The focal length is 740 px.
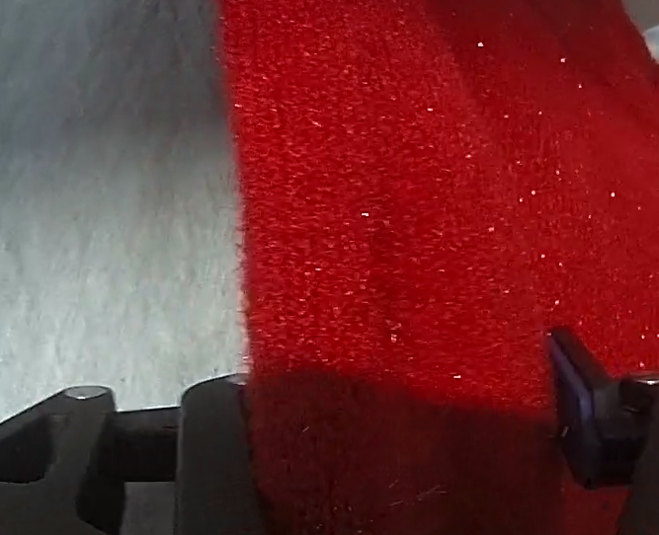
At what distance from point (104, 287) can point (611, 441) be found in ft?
0.310

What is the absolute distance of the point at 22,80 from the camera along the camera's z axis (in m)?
0.138

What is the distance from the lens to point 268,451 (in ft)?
0.303

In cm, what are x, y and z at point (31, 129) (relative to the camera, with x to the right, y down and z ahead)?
(-5.9, -2.5, 13.7)

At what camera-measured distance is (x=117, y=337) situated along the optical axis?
140 mm

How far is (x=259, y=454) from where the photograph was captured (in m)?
0.089

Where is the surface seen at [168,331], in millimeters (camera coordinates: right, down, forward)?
(-32, 13, 146)

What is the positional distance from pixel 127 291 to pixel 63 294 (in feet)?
0.045

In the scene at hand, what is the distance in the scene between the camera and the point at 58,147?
5.52 inches

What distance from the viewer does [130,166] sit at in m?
0.150

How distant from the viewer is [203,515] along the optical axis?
0.075m

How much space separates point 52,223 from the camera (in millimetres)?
136

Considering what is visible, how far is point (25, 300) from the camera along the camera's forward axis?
0.129 m

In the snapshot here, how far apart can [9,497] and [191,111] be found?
107 millimetres

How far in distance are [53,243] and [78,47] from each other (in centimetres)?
4.3

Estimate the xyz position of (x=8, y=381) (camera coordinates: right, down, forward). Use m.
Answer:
(-0.057, 0.021, 0.124)
